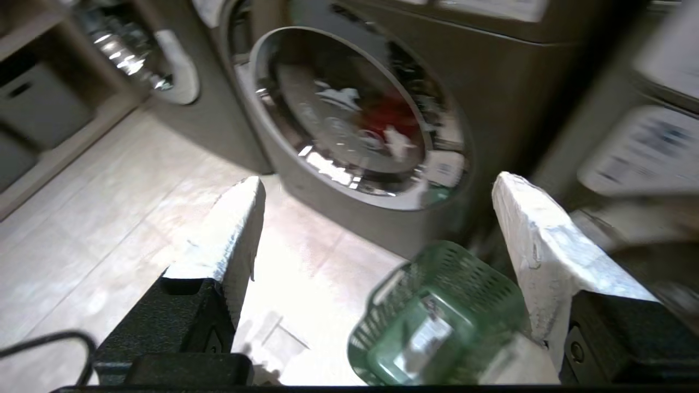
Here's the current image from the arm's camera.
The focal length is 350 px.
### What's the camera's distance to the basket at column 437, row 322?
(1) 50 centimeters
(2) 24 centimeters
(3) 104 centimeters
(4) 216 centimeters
3

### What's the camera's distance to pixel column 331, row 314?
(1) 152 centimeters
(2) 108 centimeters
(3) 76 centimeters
2

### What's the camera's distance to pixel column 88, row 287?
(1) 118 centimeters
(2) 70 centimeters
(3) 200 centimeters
1

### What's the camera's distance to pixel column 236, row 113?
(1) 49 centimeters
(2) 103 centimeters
2

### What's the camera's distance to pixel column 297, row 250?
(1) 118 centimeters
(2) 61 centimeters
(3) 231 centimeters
1

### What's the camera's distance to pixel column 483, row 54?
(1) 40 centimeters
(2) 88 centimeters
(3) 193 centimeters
1

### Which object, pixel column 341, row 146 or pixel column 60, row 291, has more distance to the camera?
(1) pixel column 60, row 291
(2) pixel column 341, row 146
1

